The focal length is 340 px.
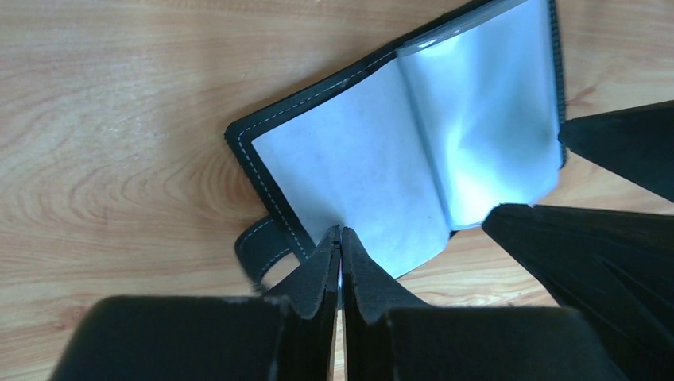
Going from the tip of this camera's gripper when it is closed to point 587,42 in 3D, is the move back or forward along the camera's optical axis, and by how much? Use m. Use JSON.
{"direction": "forward", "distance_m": 0.027}

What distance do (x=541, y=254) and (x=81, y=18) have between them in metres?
0.161

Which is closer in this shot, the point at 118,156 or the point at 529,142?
the point at 118,156

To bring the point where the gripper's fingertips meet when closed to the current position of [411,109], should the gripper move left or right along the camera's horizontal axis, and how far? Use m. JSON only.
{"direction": "right", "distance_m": 0.030}

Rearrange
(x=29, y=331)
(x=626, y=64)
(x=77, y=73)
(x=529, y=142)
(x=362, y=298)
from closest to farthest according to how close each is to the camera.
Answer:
(x=362, y=298) < (x=77, y=73) < (x=29, y=331) < (x=529, y=142) < (x=626, y=64)

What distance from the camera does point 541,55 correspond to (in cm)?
14.7

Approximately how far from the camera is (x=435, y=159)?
0.155m

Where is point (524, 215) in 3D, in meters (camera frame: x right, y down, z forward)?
(0.060, 0.007, 0.113)

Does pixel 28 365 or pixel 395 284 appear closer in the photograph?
pixel 395 284

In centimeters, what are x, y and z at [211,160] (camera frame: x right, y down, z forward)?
(-5.0, -1.3, 12.9)

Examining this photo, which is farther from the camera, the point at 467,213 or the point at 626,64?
the point at 626,64

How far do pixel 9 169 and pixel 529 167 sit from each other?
204 mm

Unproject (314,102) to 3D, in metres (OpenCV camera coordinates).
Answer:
(-0.011, -0.034, 0.127)

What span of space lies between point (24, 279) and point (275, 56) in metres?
0.119

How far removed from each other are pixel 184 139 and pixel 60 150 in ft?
0.124

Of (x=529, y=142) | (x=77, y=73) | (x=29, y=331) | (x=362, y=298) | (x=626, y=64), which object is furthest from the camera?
(x=626, y=64)

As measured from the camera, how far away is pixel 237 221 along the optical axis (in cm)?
14.2

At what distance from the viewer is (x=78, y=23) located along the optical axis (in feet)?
0.334

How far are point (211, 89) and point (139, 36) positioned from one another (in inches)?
1.02

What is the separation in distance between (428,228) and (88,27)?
15.0 centimetres

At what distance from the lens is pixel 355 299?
0.075 metres

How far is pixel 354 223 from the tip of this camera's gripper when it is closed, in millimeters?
8

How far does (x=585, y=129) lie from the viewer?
0.150 metres

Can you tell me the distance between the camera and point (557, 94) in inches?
6.42

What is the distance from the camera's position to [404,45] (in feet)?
0.442

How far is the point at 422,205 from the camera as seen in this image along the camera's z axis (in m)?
0.160

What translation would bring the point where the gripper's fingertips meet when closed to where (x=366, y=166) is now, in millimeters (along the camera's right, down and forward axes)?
(11, -29, -7)
